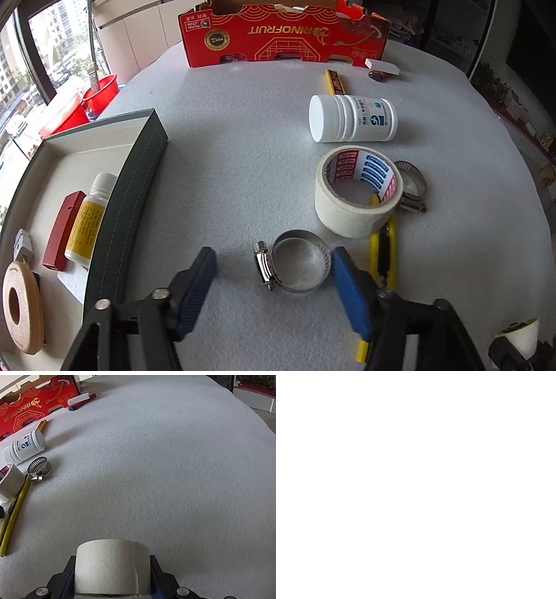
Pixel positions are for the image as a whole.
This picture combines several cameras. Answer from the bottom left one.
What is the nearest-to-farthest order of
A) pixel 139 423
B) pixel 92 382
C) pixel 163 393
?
pixel 139 423 → pixel 163 393 → pixel 92 382

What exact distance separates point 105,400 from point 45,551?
313 mm

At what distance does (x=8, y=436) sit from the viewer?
1.077 feet

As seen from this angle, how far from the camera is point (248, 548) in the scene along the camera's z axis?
0.118m

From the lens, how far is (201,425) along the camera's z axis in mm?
227

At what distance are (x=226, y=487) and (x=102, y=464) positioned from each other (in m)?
0.142

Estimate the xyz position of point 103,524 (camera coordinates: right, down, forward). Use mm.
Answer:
(-31, 33, 146)

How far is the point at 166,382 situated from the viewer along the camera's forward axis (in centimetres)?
35.8

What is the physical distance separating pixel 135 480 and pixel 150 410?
0.159 meters

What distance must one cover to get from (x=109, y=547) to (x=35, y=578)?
3.92 inches

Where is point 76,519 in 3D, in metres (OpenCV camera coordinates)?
(-0.059, 0.030, 0.152)

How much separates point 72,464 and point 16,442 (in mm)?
112

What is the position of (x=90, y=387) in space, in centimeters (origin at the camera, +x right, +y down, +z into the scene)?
(-12.1, -29.4, 40.9)

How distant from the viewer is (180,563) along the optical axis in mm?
118

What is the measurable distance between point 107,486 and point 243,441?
20.1 cm

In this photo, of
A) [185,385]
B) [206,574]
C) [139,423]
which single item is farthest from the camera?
[185,385]

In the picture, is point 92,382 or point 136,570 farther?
point 92,382

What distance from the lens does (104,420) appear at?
0.263m

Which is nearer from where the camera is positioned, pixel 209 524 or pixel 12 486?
pixel 209 524

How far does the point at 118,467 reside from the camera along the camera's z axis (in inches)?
7.41

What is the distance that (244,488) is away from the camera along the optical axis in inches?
6.12

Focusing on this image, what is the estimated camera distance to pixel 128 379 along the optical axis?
1.326 ft

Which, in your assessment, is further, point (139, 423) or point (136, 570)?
point (139, 423)
